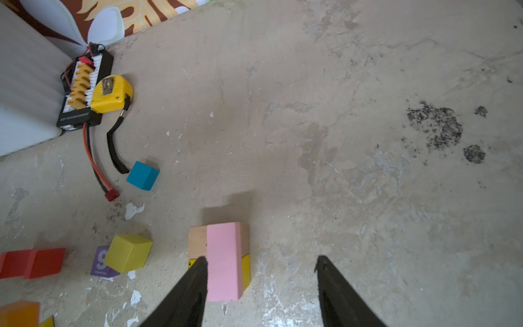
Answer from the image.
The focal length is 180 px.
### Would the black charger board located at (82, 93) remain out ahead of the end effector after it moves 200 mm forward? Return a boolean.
True

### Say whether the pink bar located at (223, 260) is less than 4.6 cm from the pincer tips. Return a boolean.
False

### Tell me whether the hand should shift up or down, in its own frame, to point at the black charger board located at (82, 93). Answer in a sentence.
For pointing at the black charger board located at (82, 93), the required vertical shift in the end effector's frame is up.

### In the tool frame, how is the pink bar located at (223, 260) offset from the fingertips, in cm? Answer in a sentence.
Measured from the fingertips in gripper coordinates, the pink bar located at (223, 260) lies 3.2 cm left, 6.1 cm down and 5.0 cm forward.

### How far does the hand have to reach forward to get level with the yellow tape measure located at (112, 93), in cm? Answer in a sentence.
The yellow tape measure located at (112, 93) lies ahead of the gripper tips, along the gripper axis, by 24.7 cm.

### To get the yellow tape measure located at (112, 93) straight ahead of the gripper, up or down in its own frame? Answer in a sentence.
For pointing at the yellow tape measure located at (112, 93), the required vertical shift in the gripper's own frame is up.

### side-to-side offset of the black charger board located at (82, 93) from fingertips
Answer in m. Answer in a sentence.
Seen from the wrist camera, the black charger board located at (82, 93) is offset from the fingertips by 0.302 m left.

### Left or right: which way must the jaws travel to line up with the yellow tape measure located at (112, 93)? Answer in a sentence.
Aligning the TCP with the yellow tape measure located at (112, 93) requires a shift to the left.

